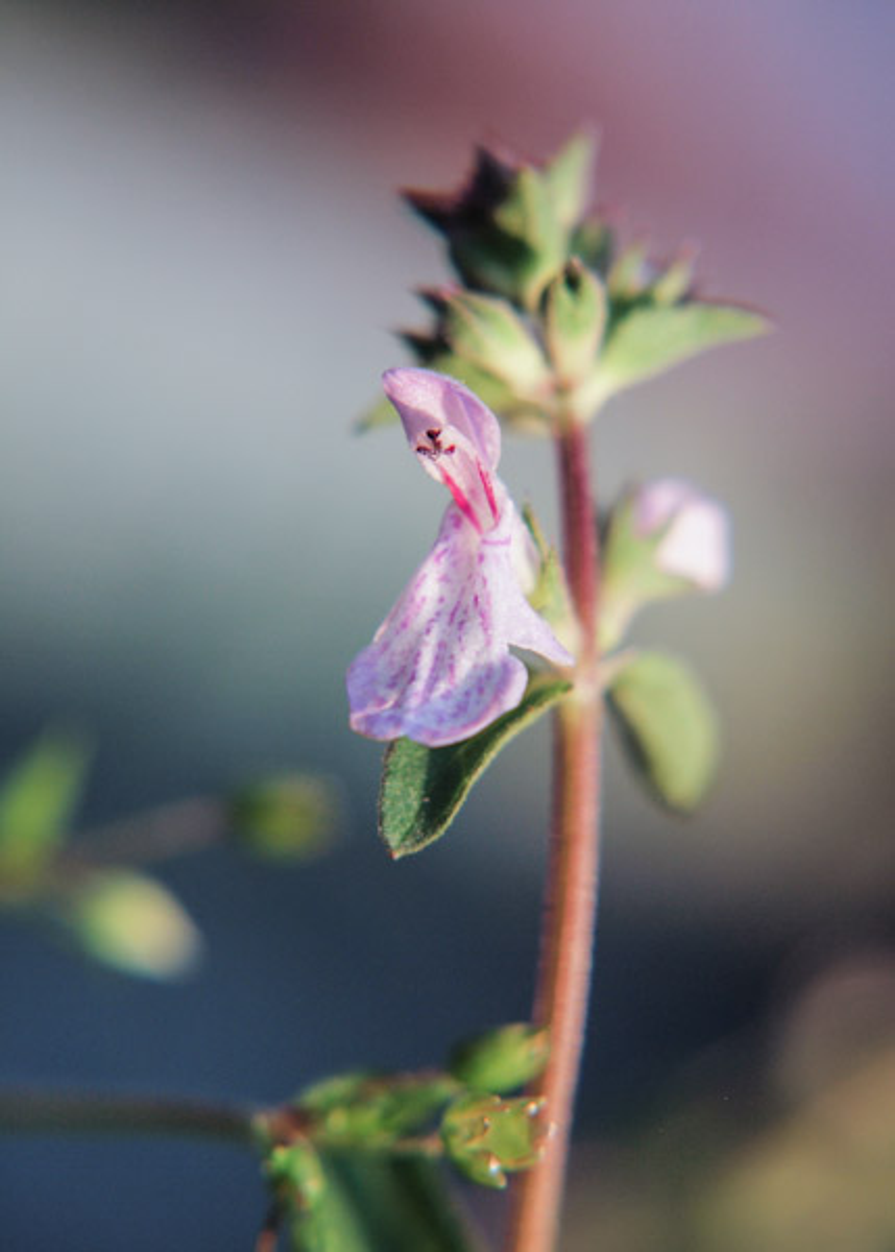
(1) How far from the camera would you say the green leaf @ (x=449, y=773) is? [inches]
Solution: About 2.6 inches.
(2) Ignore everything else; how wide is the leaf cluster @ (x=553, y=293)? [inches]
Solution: About 0.6 inches.
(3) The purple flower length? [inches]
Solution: About 0.5 inches.
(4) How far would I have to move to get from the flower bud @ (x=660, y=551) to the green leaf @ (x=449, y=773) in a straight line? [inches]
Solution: About 0.8 inches.
